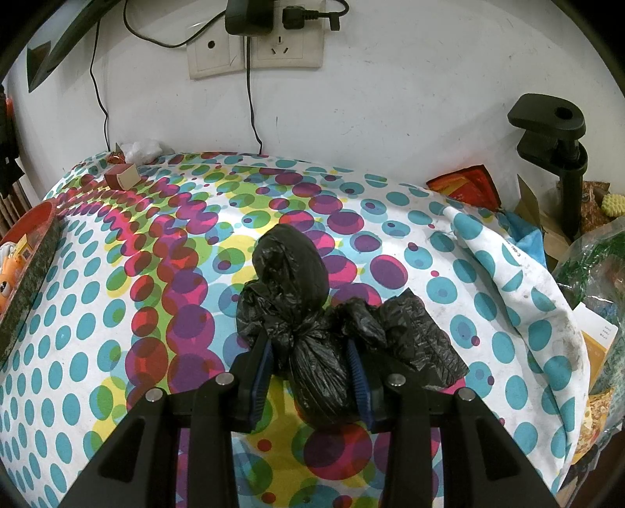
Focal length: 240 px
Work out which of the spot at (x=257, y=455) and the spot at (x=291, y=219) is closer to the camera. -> Of the spot at (x=257, y=455) and the spot at (x=291, y=219), nearest the camera position is the spot at (x=257, y=455).
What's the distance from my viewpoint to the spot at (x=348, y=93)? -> From where the picture was taken, the spot at (x=348, y=93) is about 191 millimetres away.
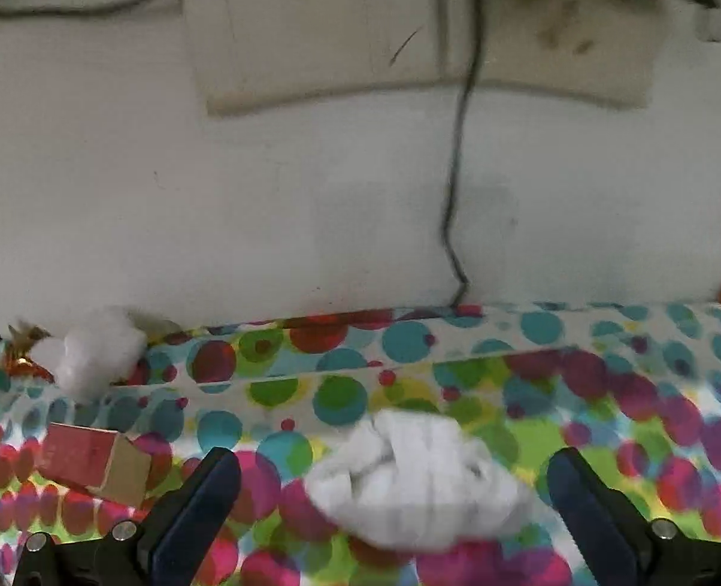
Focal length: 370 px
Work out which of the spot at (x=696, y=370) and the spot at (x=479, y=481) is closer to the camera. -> Of the spot at (x=696, y=370) and the spot at (x=479, y=481), nearest the camera position is the spot at (x=479, y=481).
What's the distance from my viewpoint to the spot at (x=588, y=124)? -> From where the picture was taken, the spot at (x=588, y=124) is about 117 millimetres away.
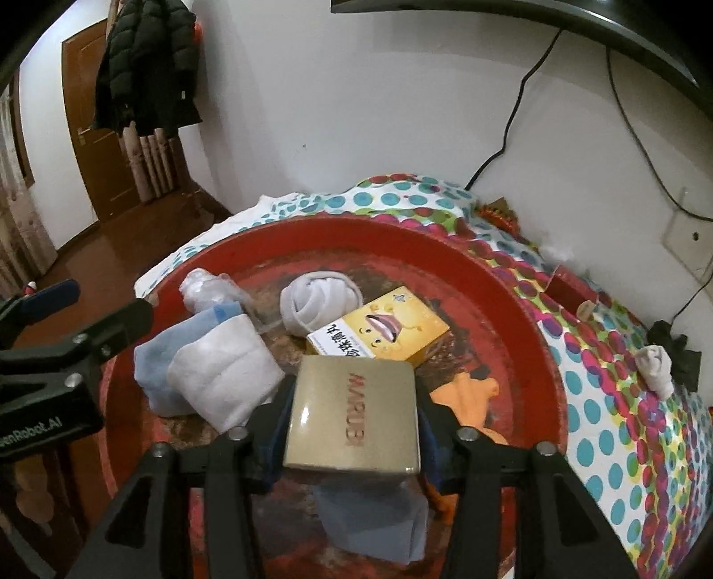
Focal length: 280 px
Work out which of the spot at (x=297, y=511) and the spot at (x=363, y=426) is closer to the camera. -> Of the spot at (x=297, y=511) and the spot at (x=363, y=426), nearest the camera position is the spot at (x=363, y=426).
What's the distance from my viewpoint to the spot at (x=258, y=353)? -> From where the picture was taken, the spot at (x=258, y=353) is about 145 millimetres away.
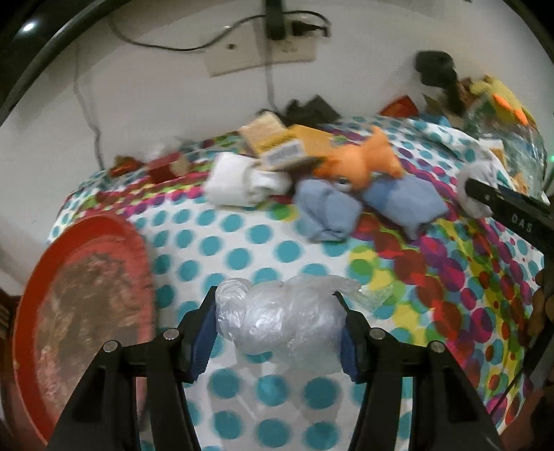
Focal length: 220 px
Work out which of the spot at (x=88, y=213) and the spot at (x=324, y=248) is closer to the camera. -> Of the spot at (x=88, y=213) and the spot at (x=324, y=248), nearest the camera position is the spot at (x=324, y=248).
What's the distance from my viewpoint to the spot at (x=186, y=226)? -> From where the picture was taken, the spot at (x=186, y=226) is about 230 millimetres away.
